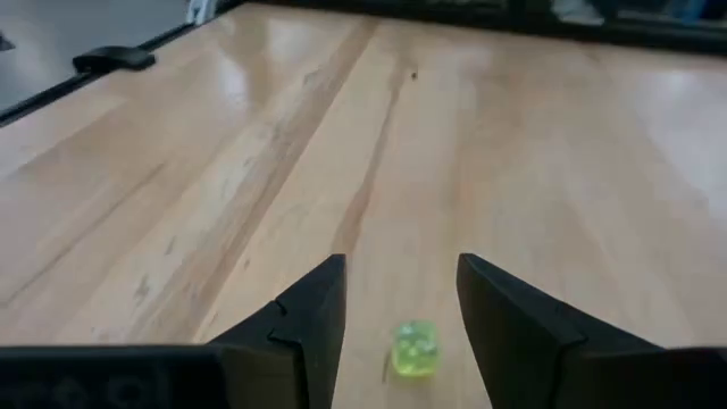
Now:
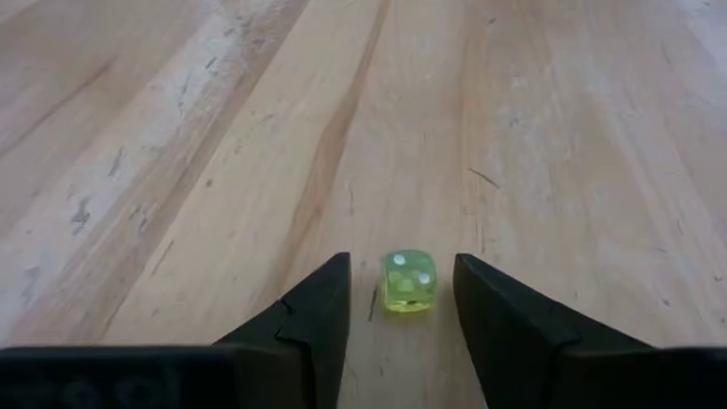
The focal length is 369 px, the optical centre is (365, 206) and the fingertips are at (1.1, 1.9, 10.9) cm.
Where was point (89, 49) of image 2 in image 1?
[149, 151]
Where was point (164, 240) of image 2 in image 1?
[210, 311]
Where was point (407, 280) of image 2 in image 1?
[414, 346]
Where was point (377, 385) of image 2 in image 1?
out of view
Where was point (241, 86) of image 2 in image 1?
[273, 181]
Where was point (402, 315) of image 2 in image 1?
[411, 379]
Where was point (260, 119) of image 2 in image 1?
[289, 209]
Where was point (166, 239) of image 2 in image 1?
[212, 310]
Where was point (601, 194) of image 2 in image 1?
[574, 275]
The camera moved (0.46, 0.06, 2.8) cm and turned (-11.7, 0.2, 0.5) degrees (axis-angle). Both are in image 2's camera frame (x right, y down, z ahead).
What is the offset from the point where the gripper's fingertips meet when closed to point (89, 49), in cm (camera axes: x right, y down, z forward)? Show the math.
Match in image 1: (149, 151)
Lens distortion: small
Corrected for the turn = (149, 151) rotated by (11.7, -0.2, -0.5) degrees = (135, 72)
Disparity in x = 135 - 89 = 46 px
Pixels from centre = 135 - 365 = -230 px
Depth = (focal length × move right - pixels from centre × move ahead) / disparity = (369 × 0.46 - (-230) × 2.8) / 46 = (169.74 - (-644)) / 46 = 813.74 / 46 = 17.7 cm
Right of the camera ≈ -13.4 cm
Down from the camera ≈ -7.6 cm
Offset = (right, down, depth) - fingertips = (-13.4, -7.6, 17.7) - (1.1, 1.9, 10.9) = (-14.5, -9.5, 6.8) cm
Would the fingertips close on that exact spot? no
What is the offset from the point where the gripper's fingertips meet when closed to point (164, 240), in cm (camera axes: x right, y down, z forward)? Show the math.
Match in image 1: (210, 311)
Lens distortion: small
Corrected for the turn = (210, 311) rotated by (11.7, -0.2, -0.5) degrees = (215, 234)
Disparity in x = 215 - 164 = 51 px
Pixels from centre = 215 - 365 = -150 px
Depth = (focal length × move right - pixels from centre × move ahead) / disparity = (369 × 0.46 - (-150) × 2.8) / 51 = (169.74 - (-420)) / 51 = 589.74 / 51 = 11.6 cm
Right of the camera = (x - centre x) × depth / focal length = (164 - 365) × 11.6 / 369 = -6.3 cm
Down from the camera = (y - centre y) × depth / focal length = (240 - 206) × 11.6 / 369 = 1.1 cm
Offset = (right, down, depth) - fingertips = (-6.3, 1.1, 11.6) - (1.1, 1.9, 10.9) = (-7.4, -0.8, 0.7) cm
Would the fingertips close on that exact spot? no
